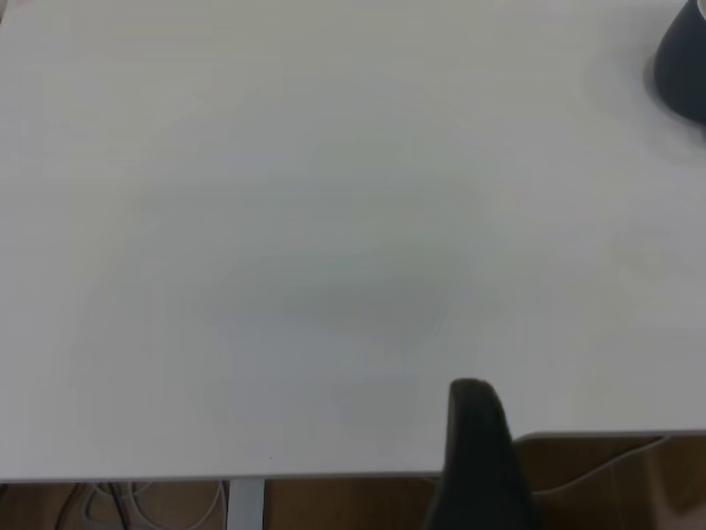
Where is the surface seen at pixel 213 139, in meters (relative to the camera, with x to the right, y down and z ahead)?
(-0.122, -0.111, 0.561)

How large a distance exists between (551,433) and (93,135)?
1.405 feet

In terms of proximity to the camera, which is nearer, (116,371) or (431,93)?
(116,371)

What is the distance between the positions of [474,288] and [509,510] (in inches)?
16.89

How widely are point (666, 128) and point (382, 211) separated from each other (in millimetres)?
247

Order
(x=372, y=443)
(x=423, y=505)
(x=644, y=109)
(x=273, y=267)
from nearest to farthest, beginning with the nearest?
(x=372, y=443) → (x=273, y=267) → (x=644, y=109) → (x=423, y=505)

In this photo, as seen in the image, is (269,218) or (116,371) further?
(269,218)

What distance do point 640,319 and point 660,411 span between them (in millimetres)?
67

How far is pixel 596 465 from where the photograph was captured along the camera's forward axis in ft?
4.472

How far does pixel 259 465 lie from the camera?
0.458 meters

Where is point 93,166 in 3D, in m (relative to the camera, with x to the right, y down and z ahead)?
(-0.217, -0.087, 0.552)

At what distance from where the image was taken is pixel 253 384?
479 mm

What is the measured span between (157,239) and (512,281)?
10.79 inches

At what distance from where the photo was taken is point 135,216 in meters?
0.533

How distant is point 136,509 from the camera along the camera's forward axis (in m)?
1.267

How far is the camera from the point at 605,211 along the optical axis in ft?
1.746

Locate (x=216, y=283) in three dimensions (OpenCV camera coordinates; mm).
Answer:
(-109, 8, 510)

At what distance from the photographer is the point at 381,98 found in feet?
1.892

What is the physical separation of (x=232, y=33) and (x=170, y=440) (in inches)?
14.06

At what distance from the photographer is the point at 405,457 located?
0.459 meters

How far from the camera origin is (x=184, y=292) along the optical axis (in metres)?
0.508

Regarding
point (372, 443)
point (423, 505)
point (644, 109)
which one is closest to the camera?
point (372, 443)

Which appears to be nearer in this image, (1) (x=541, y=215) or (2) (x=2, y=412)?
(2) (x=2, y=412)
